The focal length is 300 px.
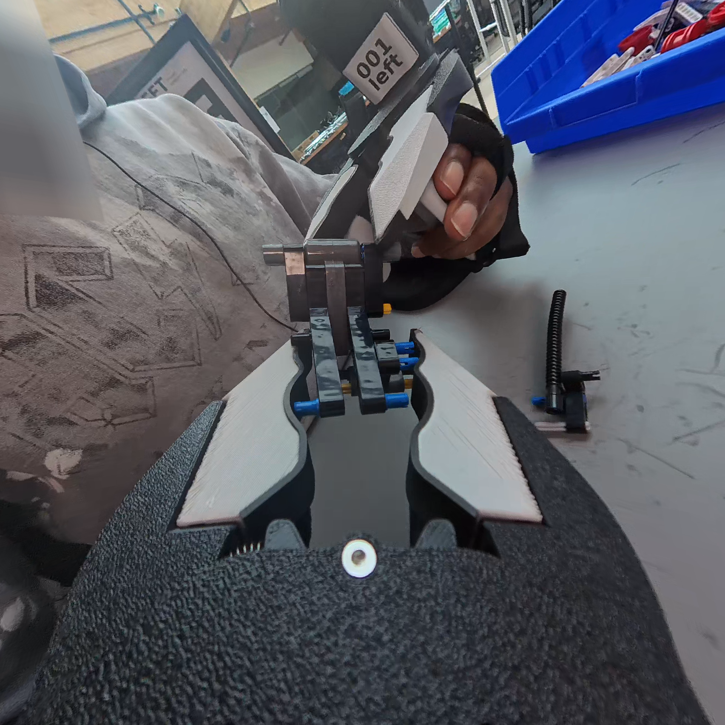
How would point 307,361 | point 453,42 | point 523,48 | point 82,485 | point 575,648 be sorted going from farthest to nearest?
point 453,42
point 523,48
point 82,485
point 307,361
point 575,648

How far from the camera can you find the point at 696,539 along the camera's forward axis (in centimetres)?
10.7

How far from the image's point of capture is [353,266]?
12.6 centimetres

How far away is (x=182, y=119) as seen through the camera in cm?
30.5

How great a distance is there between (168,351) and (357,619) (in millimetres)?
243

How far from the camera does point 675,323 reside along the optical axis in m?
0.156

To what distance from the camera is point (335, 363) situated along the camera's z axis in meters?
0.106

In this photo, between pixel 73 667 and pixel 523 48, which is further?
pixel 523 48

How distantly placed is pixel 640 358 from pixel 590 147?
11.12 inches

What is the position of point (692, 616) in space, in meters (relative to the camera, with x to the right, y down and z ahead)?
(0.106, 0.081, 0.097)

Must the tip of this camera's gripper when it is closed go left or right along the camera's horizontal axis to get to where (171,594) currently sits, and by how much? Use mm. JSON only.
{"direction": "left", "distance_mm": 30}

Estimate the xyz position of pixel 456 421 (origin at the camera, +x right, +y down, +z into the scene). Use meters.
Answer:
(0.026, 0.016, 0.085)

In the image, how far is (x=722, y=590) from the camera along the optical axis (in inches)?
3.83

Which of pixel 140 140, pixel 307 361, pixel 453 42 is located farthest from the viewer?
pixel 453 42

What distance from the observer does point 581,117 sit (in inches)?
11.70

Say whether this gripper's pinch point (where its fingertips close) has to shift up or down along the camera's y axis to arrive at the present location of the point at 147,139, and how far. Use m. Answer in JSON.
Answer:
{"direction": "up", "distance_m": 0.186}

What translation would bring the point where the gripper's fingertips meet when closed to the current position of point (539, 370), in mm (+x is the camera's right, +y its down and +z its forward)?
(108, 20, 33)

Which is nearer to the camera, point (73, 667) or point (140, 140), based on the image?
point (73, 667)

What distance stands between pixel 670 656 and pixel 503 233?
0.232 meters

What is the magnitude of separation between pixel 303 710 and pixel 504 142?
0.722 ft

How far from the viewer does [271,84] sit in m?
4.975

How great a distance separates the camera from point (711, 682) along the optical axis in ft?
0.290

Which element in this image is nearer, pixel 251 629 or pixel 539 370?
pixel 251 629

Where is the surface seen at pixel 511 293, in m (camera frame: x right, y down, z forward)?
(0.119, -0.055, 0.244)

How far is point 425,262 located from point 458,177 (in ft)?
0.580

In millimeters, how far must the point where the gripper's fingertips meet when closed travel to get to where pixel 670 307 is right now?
166

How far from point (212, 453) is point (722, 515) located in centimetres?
16.9
